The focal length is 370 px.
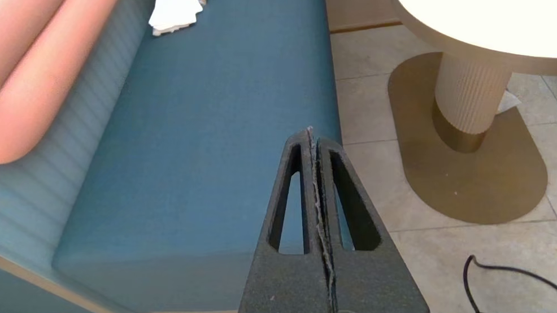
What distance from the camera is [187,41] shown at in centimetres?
101.1

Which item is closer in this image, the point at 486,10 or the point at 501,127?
the point at 486,10

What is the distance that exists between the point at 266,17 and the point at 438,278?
2.683 feet

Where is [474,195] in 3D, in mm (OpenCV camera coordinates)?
(556, 112, 1037)

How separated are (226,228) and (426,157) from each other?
0.75 m

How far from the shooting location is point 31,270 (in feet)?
2.23

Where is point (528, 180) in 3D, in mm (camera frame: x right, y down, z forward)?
(709, 69, 1037)

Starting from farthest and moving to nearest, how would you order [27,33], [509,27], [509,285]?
[509,285] → [27,33] → [509,27]

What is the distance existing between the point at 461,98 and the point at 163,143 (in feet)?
2.60

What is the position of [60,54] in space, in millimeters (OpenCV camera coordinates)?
(-434, -203, 725)

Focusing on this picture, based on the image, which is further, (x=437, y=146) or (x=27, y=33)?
(x=437, y=146)

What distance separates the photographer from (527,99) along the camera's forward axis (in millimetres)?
1201

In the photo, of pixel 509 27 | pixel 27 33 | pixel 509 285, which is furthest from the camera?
pixel 509 285

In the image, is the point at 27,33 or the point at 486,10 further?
the point at 27,33

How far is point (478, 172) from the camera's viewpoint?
1.08m

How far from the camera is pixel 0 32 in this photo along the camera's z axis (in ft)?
2.00

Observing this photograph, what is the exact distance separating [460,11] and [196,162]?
52.7 centimetres

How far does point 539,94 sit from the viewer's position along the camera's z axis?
3.955ft

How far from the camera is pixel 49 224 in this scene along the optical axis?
0.71 meters

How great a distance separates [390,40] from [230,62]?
33.46 inches

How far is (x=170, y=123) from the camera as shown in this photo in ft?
2.71

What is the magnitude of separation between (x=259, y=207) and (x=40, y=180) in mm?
426

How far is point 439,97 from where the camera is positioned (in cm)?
111.2
